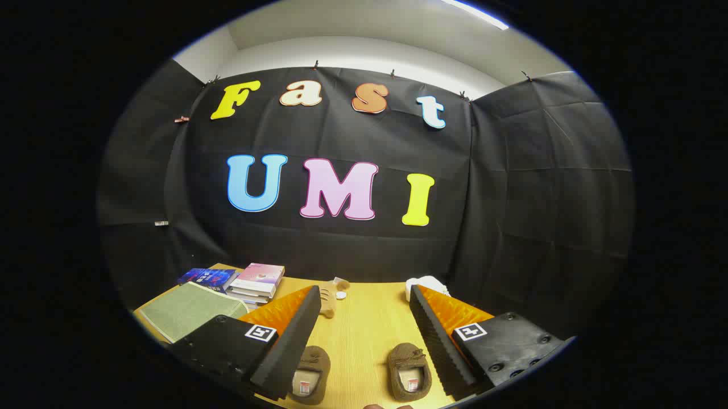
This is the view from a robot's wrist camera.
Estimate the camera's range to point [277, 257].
Approximately 82.2 centimeters.

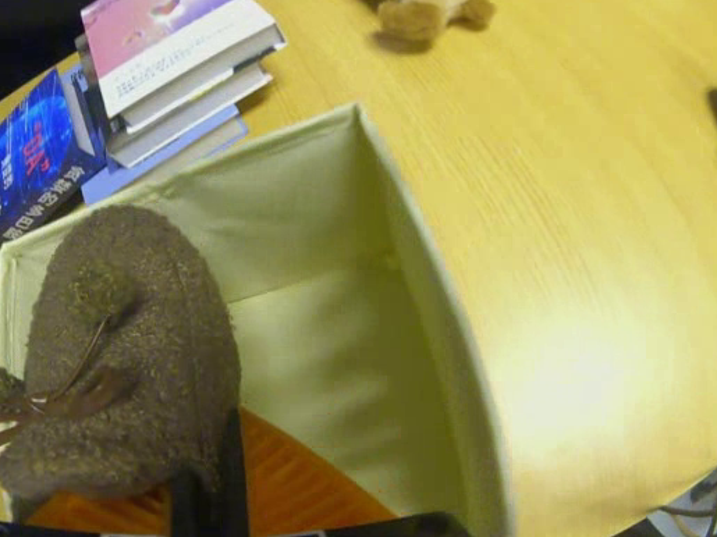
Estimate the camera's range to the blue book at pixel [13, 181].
Approximately 36.3 centimeters.

